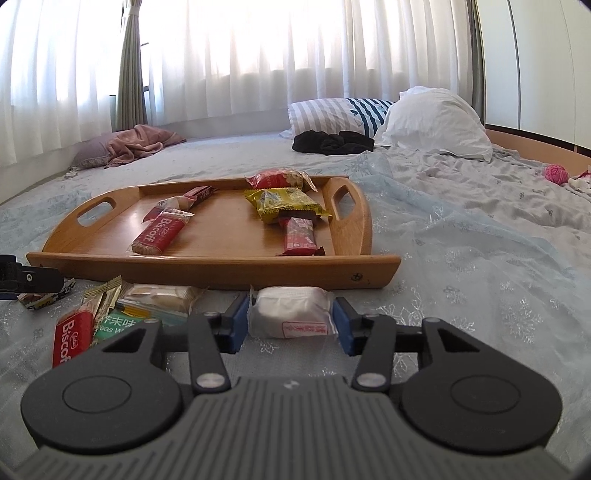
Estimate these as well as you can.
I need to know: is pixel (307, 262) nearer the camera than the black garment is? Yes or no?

yes

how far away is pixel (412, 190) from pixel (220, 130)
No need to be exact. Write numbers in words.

one thousand five hundred sixty-nine millimetres

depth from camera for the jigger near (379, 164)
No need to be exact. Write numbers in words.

jigger not visible

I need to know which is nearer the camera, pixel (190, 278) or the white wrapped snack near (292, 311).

the white wrapped snack near (292, 311)

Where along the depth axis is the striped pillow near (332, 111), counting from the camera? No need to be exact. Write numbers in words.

one thousand one hundred sixty-nine millimetres

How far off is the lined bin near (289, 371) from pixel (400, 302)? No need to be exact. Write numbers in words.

no lined bin in this image

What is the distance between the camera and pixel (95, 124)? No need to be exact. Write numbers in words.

one thousand one hundred sixty-seven millimetres

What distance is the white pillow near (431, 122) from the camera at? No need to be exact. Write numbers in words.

eight hundred sixty-one millimetres

